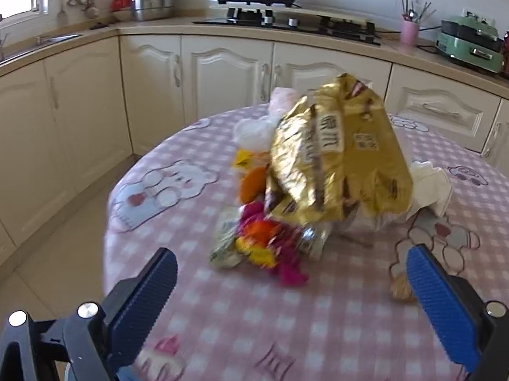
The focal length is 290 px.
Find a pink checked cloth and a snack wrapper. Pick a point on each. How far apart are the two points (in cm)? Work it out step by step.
Pink checked cloth: at (330, 371), depth ≈ 15.3 cm
Snack wrapper: at (335, 154), depth ≈ 20.3 cm
Offset across the image ≈ 14.3 cm
Depth offset = 20.3 − 15.3 = 5.0 cm
Straight-line distance = √(offset across the image² + depth offset²) = √(14.3² + 5.0²) = 15.1 cm
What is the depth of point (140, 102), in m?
1.253
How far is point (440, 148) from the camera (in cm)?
44.6
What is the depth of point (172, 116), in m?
1.235
